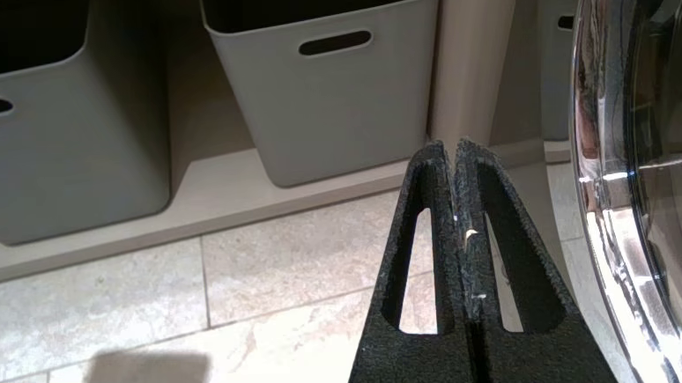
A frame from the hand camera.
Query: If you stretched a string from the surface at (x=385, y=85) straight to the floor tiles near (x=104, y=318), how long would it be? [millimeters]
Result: 467 millimetres
